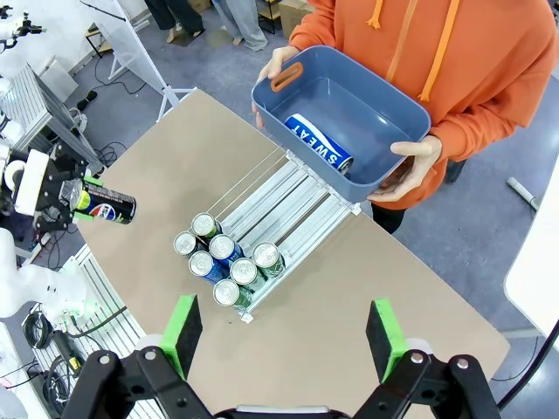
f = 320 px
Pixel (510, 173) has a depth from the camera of 1.6 m.
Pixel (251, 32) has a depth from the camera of 2.1 m.
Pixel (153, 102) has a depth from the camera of 2.2 m.
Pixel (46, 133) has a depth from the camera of 1.8 m.
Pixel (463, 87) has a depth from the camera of 0.4 m.
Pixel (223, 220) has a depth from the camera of 0.8 m.
